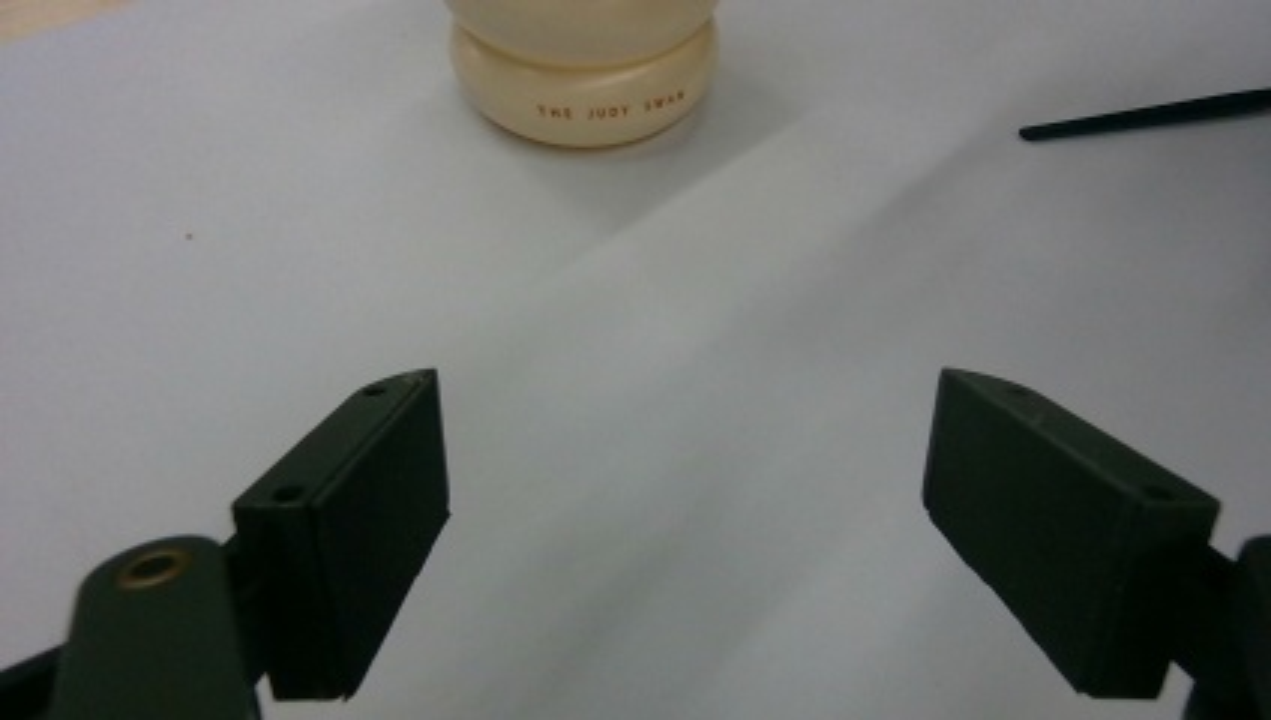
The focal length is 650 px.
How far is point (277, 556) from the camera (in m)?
0.066
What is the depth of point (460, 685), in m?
0.144
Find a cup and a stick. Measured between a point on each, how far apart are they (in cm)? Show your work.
Cup: at (586, 82), depth: about 21.7 cm
Stick: at (1146, 115), depth: about 26.0 cm
Difference across the image: about 22.3 cm
Depth difference = 26.0 - 21.7 = 4.3 cm
Total distance = sqrt(difference across the image^2 + depth difference^2) = sqrt(22.3^2 + 4.3^2) = 22.7 cm
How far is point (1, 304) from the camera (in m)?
0.198
